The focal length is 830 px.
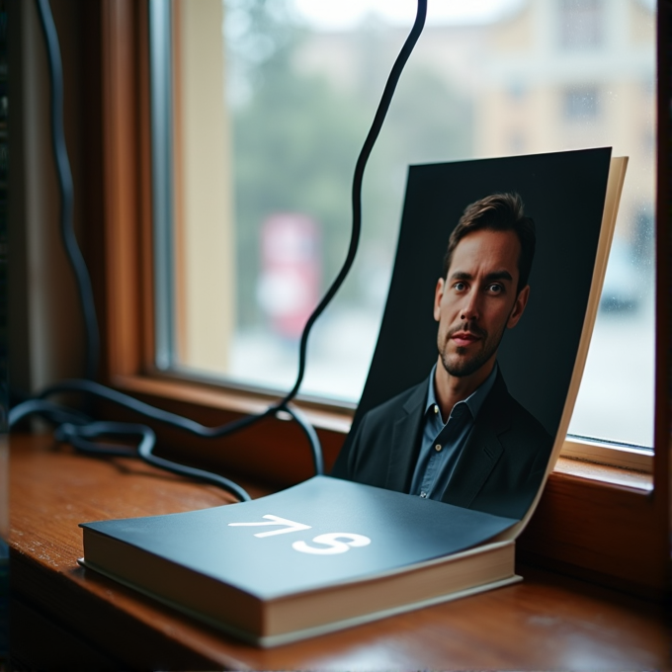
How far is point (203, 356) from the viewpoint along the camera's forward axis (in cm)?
114

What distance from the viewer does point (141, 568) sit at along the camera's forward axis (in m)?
0.44

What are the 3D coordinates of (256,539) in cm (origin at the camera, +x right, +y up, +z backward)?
(-4, -11, -45)

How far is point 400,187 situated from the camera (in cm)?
99

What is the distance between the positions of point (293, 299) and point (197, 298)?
1.76 metres

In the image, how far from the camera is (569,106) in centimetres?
70

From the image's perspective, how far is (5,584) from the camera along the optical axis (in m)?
0.43

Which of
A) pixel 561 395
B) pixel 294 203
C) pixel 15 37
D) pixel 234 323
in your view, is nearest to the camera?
pixel 561 395

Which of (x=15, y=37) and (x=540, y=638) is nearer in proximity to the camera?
(x=540, y=638)

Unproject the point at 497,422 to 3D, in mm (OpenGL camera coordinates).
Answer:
(98, -53, -506)

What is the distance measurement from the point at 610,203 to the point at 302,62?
5.70 feet

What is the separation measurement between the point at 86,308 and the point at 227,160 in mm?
444

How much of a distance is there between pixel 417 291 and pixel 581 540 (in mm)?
202

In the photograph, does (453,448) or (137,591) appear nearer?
(137,591)

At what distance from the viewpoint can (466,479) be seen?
0.50 m

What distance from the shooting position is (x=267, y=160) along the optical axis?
198 centimetres

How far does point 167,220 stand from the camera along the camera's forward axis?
40.6 inches

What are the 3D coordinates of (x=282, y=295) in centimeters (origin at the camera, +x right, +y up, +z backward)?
(-19, 14, -288)

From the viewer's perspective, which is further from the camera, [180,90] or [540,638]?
[180,90]

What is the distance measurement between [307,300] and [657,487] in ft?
8.10

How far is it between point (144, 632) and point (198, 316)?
0.78 metres

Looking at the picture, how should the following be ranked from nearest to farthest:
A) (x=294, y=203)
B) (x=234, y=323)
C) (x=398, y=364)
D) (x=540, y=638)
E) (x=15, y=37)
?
(x=540, y=638) → (x=398, y=364) → (x=15, y=37) → (x=234, y=323) → (x=294, y=203)

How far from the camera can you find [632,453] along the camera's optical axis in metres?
0.50
